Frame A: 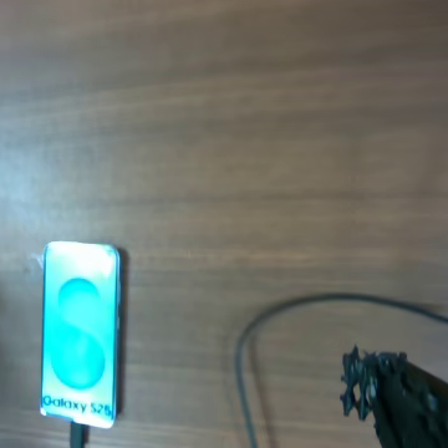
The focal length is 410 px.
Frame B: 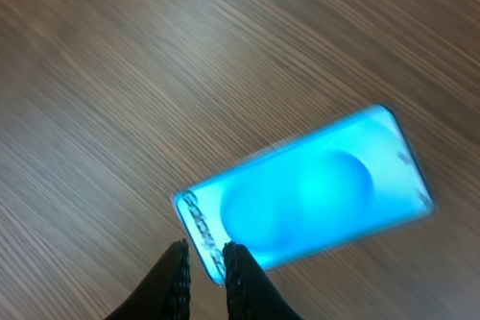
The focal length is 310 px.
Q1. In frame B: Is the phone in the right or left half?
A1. right

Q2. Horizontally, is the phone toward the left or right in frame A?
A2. left

